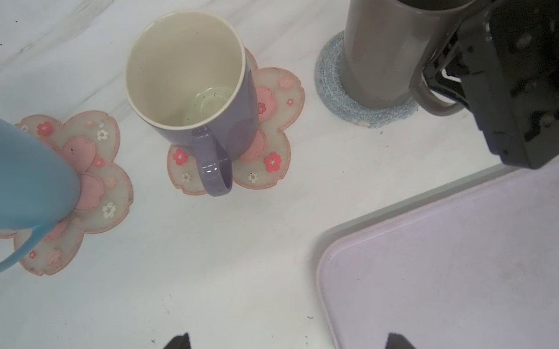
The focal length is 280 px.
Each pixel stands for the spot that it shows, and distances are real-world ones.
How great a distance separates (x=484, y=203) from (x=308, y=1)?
260 millimetres

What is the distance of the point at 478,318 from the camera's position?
0.214m

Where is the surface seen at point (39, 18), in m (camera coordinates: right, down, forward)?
(-0.275, -0.166, 0.342)

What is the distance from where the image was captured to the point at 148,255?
0.255 m

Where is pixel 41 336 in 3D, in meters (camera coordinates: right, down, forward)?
(-0.210, 0.134, 0.244)

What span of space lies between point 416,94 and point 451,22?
59 mm

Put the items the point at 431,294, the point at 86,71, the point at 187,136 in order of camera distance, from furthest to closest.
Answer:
1. the point at 86,71
2. the point at 431,294
3. the point at 187,136

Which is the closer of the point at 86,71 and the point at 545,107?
the point at 545,107

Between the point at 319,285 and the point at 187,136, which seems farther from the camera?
the point at 319,285

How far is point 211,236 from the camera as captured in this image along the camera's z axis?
25.4 centimetres

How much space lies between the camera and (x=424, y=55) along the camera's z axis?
0.186 metres

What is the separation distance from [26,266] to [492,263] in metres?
0.415

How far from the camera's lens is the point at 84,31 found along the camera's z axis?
33.1 cm

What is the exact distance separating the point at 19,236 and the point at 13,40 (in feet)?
0.706

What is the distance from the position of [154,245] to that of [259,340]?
12.3 cm

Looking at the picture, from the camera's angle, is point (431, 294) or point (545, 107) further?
point (431, 294)

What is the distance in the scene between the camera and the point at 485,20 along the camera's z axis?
0.338 ft

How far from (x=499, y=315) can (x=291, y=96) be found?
0.255m

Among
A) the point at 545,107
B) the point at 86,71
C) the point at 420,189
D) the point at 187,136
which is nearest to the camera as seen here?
the point at 545,107

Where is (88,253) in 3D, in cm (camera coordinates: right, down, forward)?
(-17.7, 7.0, 26.0)

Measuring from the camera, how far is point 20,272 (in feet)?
0.858

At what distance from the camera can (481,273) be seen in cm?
22.3

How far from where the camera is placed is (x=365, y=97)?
9.99 inches
